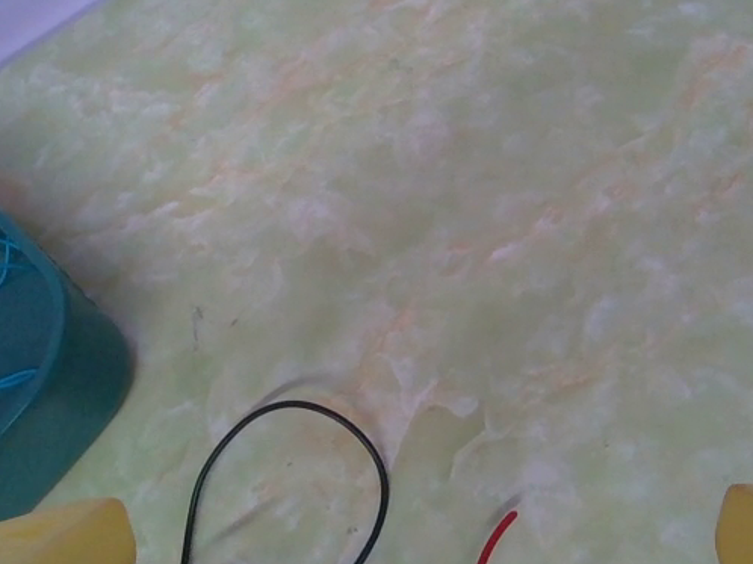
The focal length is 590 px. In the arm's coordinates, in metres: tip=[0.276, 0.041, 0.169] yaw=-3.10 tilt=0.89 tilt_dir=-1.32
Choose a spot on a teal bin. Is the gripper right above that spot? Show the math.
Teal bin: pixel (26, 362)
Going straight down, the gripper lands at: (526, 543)
Offset right in the picture ≈ -0.263 m
Offset up in the picture ≈ 0.096 m
Picture right, in the arm's axes = (cos(yaw), sin(yaw)) = (cos(-3.10), sin(-3.10)) = (-0.999, -0.042)
Picture up, in the arm's axes = (-sin(yaw), cos(yaw)) = (0.042, -0.999)
Move = offset right · picture right + offset up · picture up = -0.263 · (-0.999, -0.042) + 0.096 · (0.042, -0.999) = (0.267, -0.085) m
New position = tip + move = (0.276, 0.041) + (0.267, -0.085) = (0.543, -0.044) m
Distance to move = √(0.267² + (-0.085)²) = 0.280 m
Lined up (within 0.02 m)? 0.280 ≥ 0.02, so no
